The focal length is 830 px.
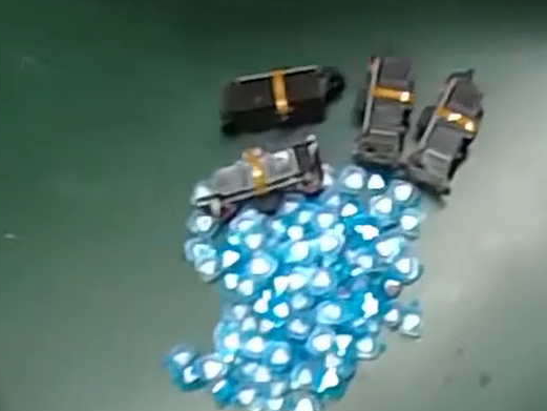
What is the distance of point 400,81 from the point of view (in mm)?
366

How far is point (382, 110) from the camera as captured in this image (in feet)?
1.19

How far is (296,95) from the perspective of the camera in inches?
14.63

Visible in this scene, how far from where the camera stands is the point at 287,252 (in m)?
0.35

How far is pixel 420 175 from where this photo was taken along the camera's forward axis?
364mm

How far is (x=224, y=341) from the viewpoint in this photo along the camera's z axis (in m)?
0.35

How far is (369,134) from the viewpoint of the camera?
14.30 inches

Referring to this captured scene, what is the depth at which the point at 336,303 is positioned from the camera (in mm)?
344

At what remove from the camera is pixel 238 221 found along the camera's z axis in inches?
14.48
